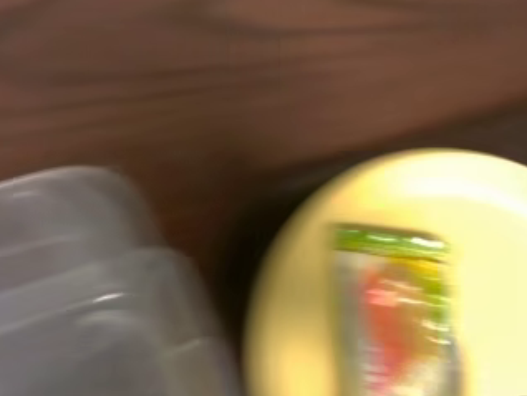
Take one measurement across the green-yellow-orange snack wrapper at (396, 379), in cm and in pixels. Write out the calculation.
Physical size ≈ 5.2 cm
Opposite edges: (343, 382), (458, 377)
Apparent size = √((458 − 343)² + (382 − 377)²) = 115 px
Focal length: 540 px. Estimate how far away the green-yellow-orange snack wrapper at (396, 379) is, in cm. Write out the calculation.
Depth = focal length × physical size ÷ apparent size = 540 × 5.2 ÷ 115 = 24.4 cm
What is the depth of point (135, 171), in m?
0.261
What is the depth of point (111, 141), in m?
0.265
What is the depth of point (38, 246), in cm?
24.3
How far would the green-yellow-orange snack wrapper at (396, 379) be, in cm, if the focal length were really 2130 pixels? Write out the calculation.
Depth = focal length × physical size ÷ apparent size = 2130 × 5.2 ÷ 115 = 96.3 cm
